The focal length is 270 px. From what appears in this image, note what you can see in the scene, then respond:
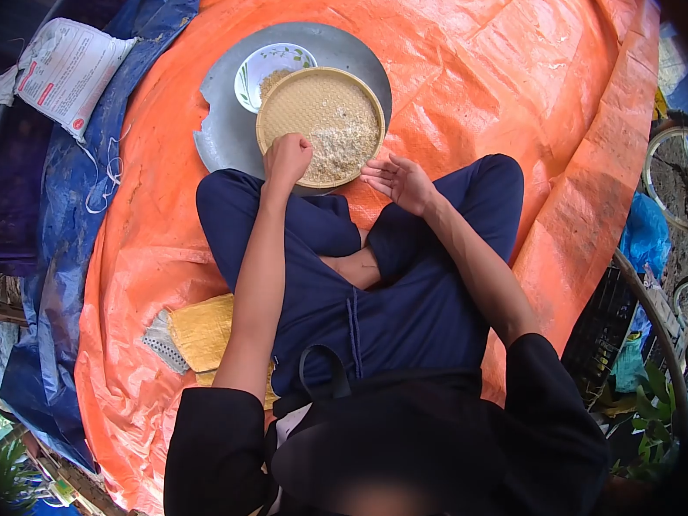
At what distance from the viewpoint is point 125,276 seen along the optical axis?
605 mm

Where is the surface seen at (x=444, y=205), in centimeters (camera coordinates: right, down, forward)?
(16.9, -8.7, 42.2)

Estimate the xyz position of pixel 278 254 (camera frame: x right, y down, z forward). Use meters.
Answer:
(-0.101, -0.005, 0.407)

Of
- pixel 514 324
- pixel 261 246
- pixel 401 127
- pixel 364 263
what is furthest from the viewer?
pixel 401 127

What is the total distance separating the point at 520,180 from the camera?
43.7 centimetres

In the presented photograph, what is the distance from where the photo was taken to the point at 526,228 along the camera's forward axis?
0.623m

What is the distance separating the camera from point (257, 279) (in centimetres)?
37.6

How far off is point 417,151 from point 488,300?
0.404m

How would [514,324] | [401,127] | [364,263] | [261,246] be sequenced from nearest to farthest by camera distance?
[514,324] → [261,246] → [364,263] → [401,127]

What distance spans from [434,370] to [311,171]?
450 mm

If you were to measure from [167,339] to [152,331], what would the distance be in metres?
0.050

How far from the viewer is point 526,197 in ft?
1.986

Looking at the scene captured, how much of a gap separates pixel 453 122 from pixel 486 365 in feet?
1.824

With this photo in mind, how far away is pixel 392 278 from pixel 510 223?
10.04 inches

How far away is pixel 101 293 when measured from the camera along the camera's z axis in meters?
0.630

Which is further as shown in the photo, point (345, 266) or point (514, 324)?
point (345, 266)

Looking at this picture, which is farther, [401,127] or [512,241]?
[401,127]

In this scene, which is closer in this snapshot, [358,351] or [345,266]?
[358,351]

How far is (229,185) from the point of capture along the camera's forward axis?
0.435 metres

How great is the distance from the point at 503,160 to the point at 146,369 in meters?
1.160

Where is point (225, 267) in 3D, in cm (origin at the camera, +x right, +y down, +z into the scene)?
(-19.9, 1.8, 42.2)

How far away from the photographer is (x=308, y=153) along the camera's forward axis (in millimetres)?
462

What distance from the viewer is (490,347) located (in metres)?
0.464
